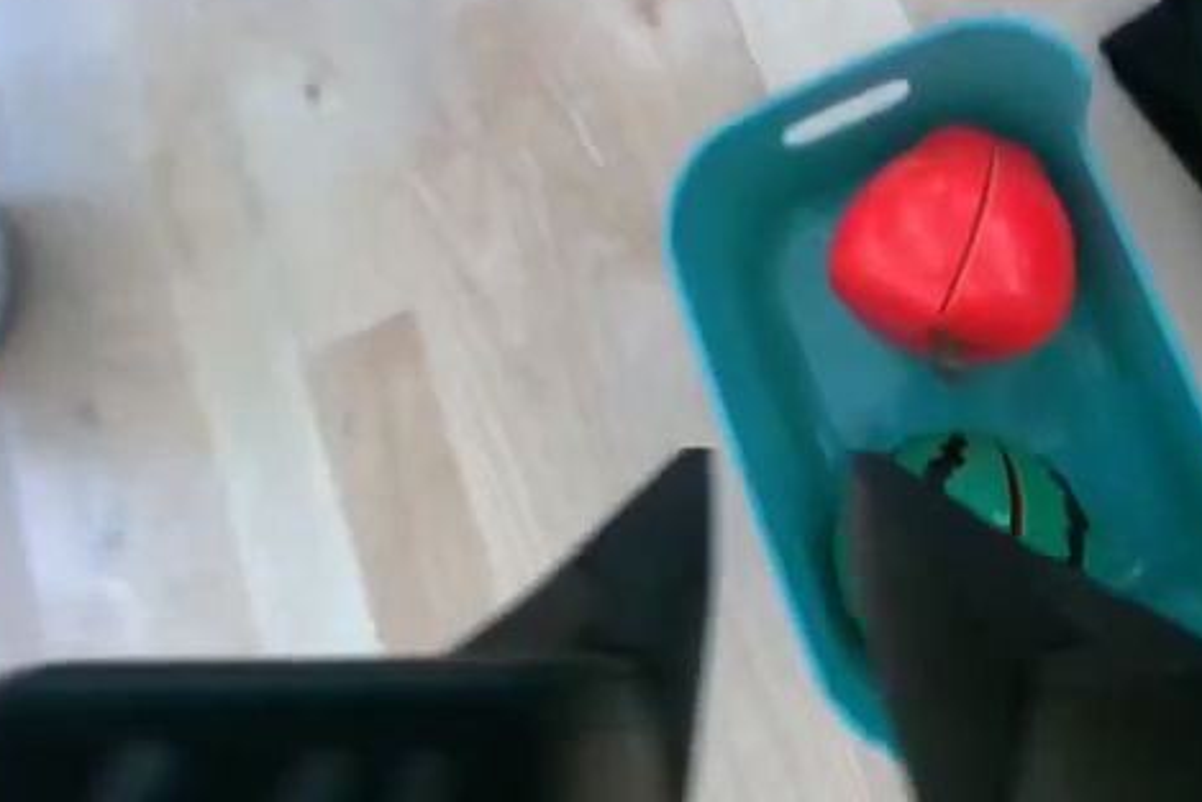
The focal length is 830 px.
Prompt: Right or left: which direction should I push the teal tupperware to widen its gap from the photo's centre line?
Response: right

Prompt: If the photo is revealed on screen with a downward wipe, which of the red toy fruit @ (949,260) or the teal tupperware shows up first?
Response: the red toy fruit

